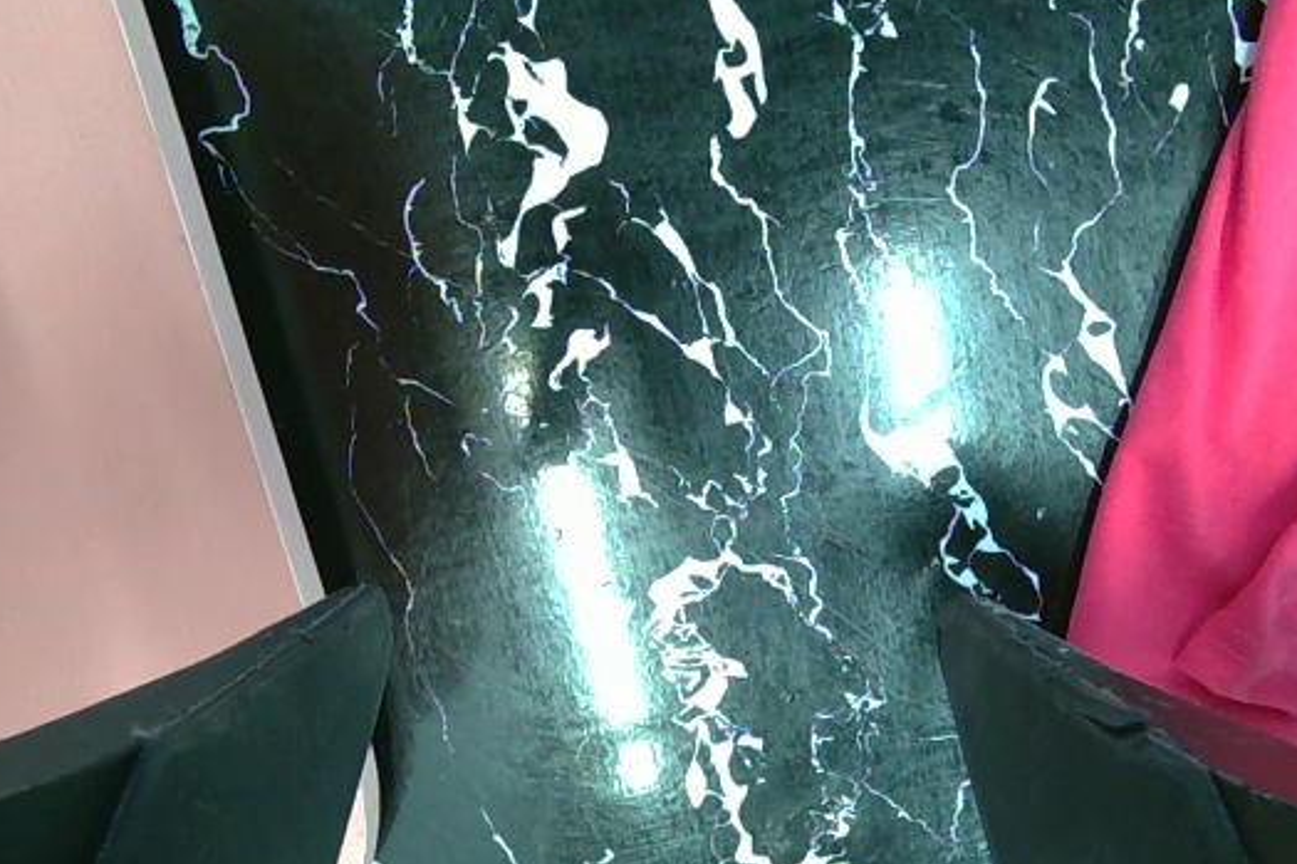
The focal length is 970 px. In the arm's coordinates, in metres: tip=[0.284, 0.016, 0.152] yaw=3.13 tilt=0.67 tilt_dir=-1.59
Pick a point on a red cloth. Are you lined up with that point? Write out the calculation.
Red cloth: at (1285, 486)
Where the gripper would land if lowered vertically: (663, 466)
Error right in the picture ≈ 0.185 m
Error up in the picture ≈ -0.001 m
Picture right, in the arm's axes = (cos(yaw), sin(yaw)) = (cos(3.13), sin(3.13)) = (-1.000, 0.012)
Picture up, in the arm's axes = (-sin(yaw), cos(yaw)) = (-0.012, -1.000)
Move = error right * picture right + error up * picture up = 0.185 * (-1.000, 0.012) + (-0.001) * (-0.012, -1.000) = (-0.185, 0.003) m
Goal = tip + move = (0.284, 0.016) + (-0.185, 0.003) = (0.099, 0.019) m
Length of the move = sqrt((-0.185)^2 + 0.003^2) = 0.185 m
Lined up (within 0.02 m)? 0.185 >= 0.02, so no
